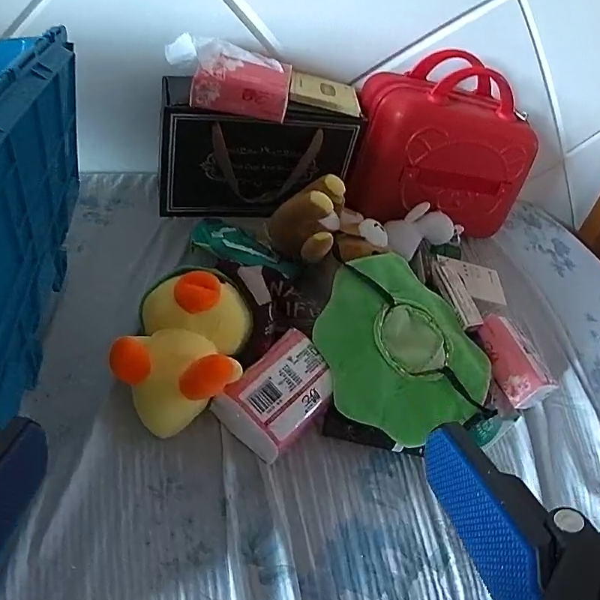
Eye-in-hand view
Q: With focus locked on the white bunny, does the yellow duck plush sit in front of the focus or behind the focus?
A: In front of the focus.
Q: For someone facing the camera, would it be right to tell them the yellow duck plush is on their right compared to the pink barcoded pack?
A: Yes.
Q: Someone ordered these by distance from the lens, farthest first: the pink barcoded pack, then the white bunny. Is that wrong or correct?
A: Wrong.
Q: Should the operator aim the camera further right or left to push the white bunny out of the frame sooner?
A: Left.
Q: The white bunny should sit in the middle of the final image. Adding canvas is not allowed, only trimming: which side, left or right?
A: Left.
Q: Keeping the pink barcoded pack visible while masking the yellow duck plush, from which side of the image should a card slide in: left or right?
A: Left.
